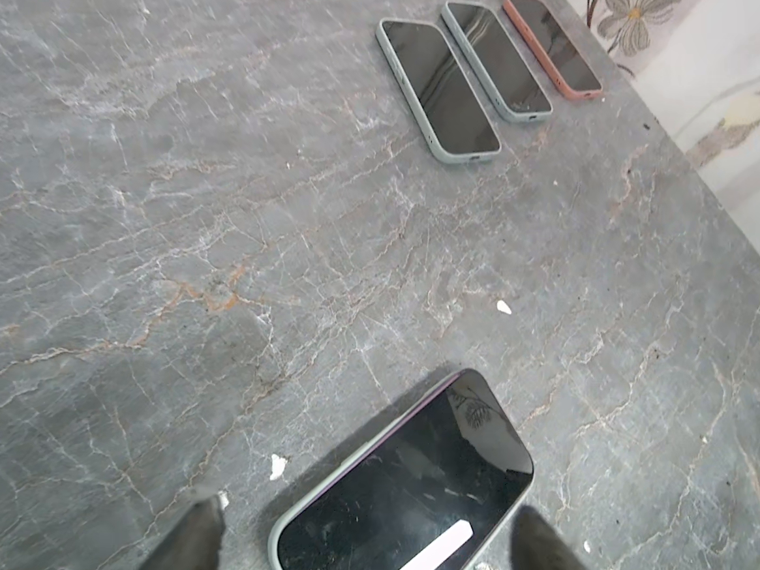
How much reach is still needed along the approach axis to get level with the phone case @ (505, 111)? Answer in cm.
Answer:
Roughly 38.6 cm ahead of the tips.
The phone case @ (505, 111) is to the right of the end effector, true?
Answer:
Yes.
